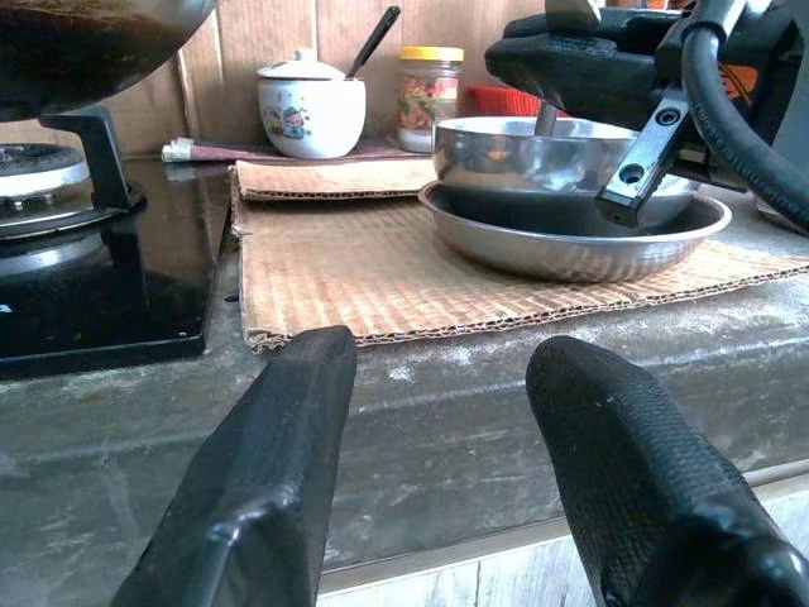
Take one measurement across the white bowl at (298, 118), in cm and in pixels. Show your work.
Actual size ~ 11.0 cm
Endpoints: (261, 118), (364, 119)
Size in the image = sqrt((364 - 261)**2 + (119 - 118)**2) = 103 px
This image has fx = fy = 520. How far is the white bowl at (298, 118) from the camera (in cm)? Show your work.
Depth = focal length * actual size / size in the image = 520 * 11.0 / 103 = 55.5 cm
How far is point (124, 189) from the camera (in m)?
0.336
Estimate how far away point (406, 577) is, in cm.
21.0
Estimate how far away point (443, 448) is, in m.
0.184
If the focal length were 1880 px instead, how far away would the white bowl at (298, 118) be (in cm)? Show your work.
Depth = focal length * actual size / size in the image = 1880 * 11.0 / 103 = 200.8 cm
